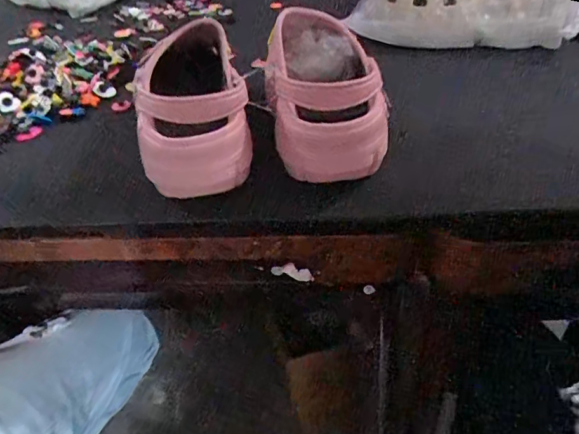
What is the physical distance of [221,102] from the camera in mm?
366

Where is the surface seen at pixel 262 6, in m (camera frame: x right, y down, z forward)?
(-0.061, -0.476, 1.040)

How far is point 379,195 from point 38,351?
18.51 inches

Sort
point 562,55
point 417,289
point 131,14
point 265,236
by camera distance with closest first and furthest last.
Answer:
point 265,236, point 417,289, point 562,55, point 131,14

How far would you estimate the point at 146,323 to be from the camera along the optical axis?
0.734 meters

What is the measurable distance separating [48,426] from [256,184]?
1.182 feet

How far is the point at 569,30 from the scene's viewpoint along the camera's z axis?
62.2cm

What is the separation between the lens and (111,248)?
478 mm

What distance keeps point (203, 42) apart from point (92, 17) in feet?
1.854

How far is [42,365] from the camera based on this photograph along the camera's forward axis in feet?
1.852

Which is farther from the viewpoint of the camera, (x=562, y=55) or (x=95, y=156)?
(x=562, y=55)

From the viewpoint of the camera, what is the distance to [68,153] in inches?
20.20

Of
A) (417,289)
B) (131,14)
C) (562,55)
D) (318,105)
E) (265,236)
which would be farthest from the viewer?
(131,14)

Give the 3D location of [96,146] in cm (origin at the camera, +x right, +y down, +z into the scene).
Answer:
(-21.7, -7.9, 51.6)

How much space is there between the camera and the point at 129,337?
70.4 cm

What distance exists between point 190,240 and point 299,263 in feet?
0.368

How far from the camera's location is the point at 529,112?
605mm

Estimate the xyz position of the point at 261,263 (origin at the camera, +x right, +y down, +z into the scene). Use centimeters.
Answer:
(-2.8, 4.8, 47.4)

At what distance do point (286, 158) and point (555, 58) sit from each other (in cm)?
38.1

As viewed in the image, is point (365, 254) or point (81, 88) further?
point (81, 88)

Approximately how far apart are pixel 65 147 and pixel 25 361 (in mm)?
264

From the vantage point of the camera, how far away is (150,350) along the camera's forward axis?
0.731 m

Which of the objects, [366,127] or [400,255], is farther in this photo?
[400,255]
